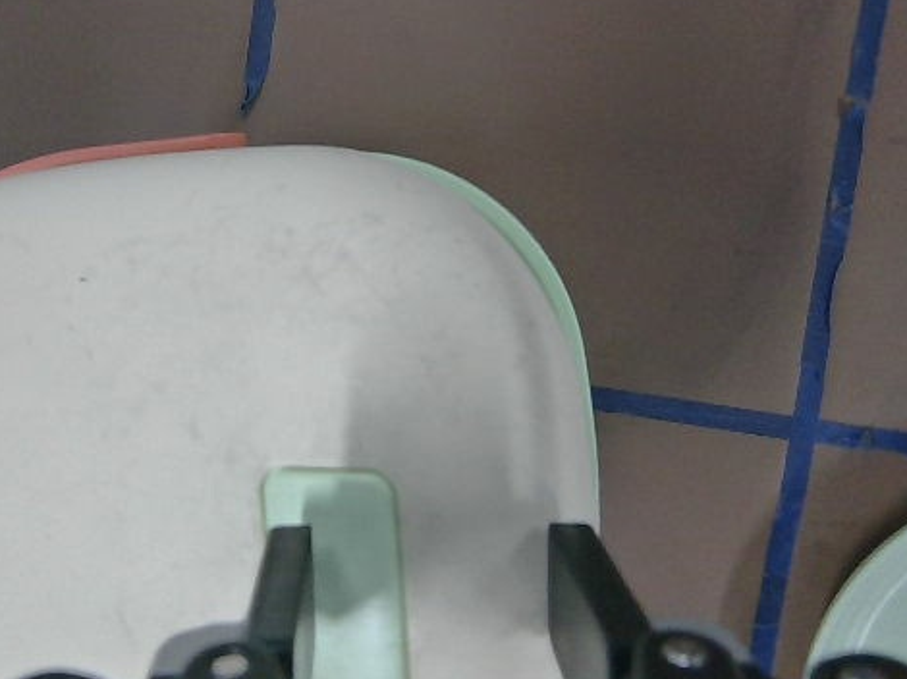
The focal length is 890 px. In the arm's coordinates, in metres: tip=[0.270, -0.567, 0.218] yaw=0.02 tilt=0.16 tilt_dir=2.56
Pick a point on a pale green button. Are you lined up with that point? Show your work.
Pale green button: pixel (332, 533)
Where the gripper would land: (431, 577)
Error right in the picture ≈ -0.018 m
Error up in the picture ≈ 0.008 m
Picture right, in the arm's axes = (cos(yaw), sin(yaw)) = (cos(0.02), sin(0.02)) = (1.000, 0.020)
Picture up, in the arm's axes = (-sin(yaw), cos(yaw)) = (-0.020, 1.000)
Move = error right × picture right + error up × picture up = -0.018 × (1.000, 0.020) + 0.008 × (-0.020, 1.000) = (-0.018, 0.008) m
Goal = tip + move = (0.270, -0.567) + (-0.018, 0.008) = (0.252, -0.559) m
Distance to move = √((-0.018)² + 0.008²) = 0.01970 m
Lined up (within 0.02 m)? 0.01970 < 0.02, so yes
